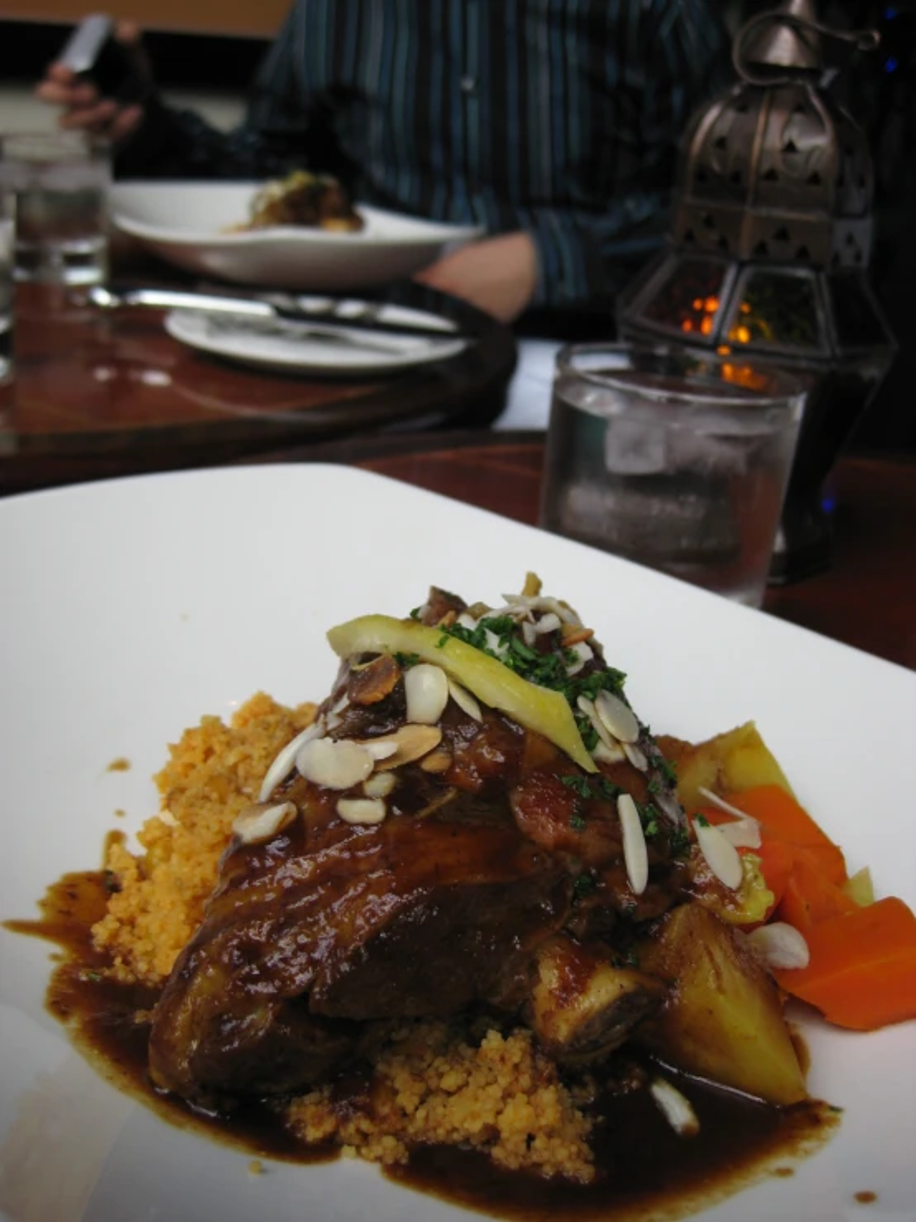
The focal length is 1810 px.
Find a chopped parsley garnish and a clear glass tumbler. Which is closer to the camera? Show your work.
Chopped parsley garnish: at (534, 660), depth ~ 50.3 cm
Clear glass tumbler: at (673, 460), depth ~ 65.0 cm
Depths: 50.3 < 65.0
Answer: chopped parsley garnish
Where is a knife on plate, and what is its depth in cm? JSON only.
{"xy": [273, 311], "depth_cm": 88.9}
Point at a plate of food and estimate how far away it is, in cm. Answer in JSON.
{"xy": [280, 232], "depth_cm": 97.5}
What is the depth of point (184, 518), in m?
0.63
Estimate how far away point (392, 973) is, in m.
0.45
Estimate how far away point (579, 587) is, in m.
0.62
